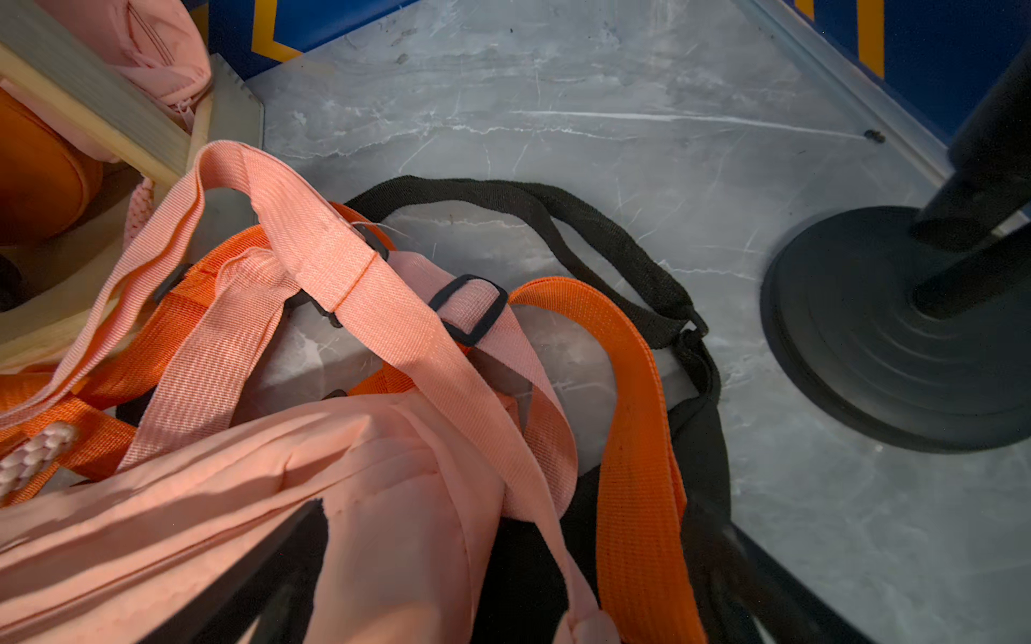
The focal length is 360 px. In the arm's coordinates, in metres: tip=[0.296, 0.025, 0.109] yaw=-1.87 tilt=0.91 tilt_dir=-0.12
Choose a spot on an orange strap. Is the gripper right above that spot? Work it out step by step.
Orange strap: at (646, 593)
Spot straight below the gripper: (530, 512)
Offset right in the picture ~ 0.039 m
Offset up in the picture ~ -0.025 m
Picture right, in the arm's axes = (cos(yaw), sin(yaw)) = (cos(-1.87), sin(-1.87)) = (-0.295, -0.956)
Picture up, in the arm's axes = (-sin(yaw), cos(yaw)) = (0.956, -0.295)
Move = offset right * picture right + offset up * picture up = 0.039 * (-0.295, -0.956) + (-0.025) * (0.956, -0.295) = (-0.035, -0.030) m
Goal = tip + move = (0.296, 0.025) + (-0.035, -0.030) = (0.261, -0.005) m
Distance to move = sqrt((-0.035)**2 + (-0.030)**2) = 0.046 m
Lined up (within 0.02 m)? 0.046 >= 0.02, so no
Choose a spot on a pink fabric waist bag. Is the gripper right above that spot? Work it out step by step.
Pink fabric waist bag: at (416, 463)
Spot straight below the gripper: (530, 512)
Offset right in the picture ~ -0.037 m
Offset up in the picture ~ 0.014 m
Picture right, in the arm's axes = (cos(yaw), sin(yaw)) = (cos(-1.87), sin(-1.87)) = (-0.295, -0.956)
Picture up, in the arm's axes = (-sin(yaw), cos(yaw)) = (0.956, -0.295)
Move = offset right * picture right + offset up * picture up = -0.037 * (-0.295, -0.956) + 0.014 * (0.956, -0.295) = (0.024, 0.031) m
Goal = tip + move = (0.296, 0.025) + (0.024, 0.031) = (0.320, 0.056) m
Distance to move = sqrt(0.024**2 + 0.031**2) = 0.039 m
Lined up (within 0.02 m)? 0.039 >= 0.02, so no
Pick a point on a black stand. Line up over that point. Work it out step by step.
Black stand: at (897, 314)
Spot straight below the gripper: (530, 512)
Offset right in the picture ~ 0.164 m
Offset up in the picture ~ 0.077 m
Picture right, in the arm's axes = (cos(yaw), sin(yaw)) = (cos(-1.87), sin(-1.87)) = (-0.295, -0.956)
Picture up, in the arm's axes = (-sin(yaw), cos(yaw)) = (0.956, -0.295)
Move = offset right * picture right + offset up * picture up = 0.164 * (-0.295, -0.956) + 0.077 * (0.956, -0.295) = (0.025, -0.179) m
Goal = tip + move = (0.296, 0.025) + (0.025, -0.179) = (0.321, -0.154) m
Distance to move = sqrt(0.025**2 + (-0.179)**2) = 0.181 m
Lined up before the move (within 0.02 m)? 0.181 >= 0.02, so no
